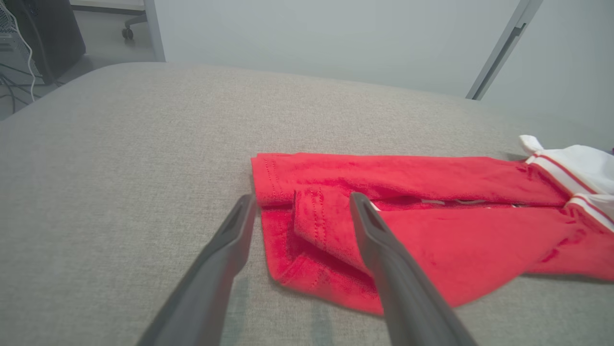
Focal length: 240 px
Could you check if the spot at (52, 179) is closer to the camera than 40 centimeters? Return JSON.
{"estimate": true}
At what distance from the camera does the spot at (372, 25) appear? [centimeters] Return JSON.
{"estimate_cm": 61.8}
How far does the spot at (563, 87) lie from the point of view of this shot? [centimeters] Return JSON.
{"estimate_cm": 72.9}
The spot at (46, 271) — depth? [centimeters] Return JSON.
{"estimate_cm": 13.0}
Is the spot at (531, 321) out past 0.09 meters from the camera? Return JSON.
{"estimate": true}
